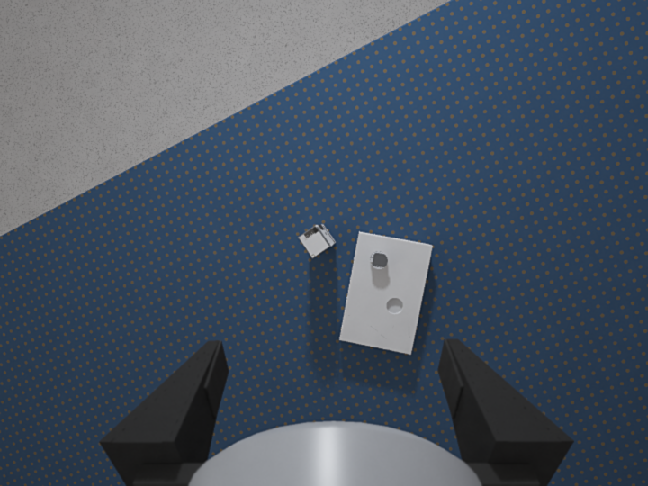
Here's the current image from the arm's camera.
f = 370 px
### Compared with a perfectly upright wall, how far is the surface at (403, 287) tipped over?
90 degrees

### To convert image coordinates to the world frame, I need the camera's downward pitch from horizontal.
84 degrees

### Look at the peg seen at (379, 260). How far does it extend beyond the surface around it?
0.011 metres

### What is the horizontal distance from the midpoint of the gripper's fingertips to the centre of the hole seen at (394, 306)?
0.053 metres

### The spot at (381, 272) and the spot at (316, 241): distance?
0.079 metres

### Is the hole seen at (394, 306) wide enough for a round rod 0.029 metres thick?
no

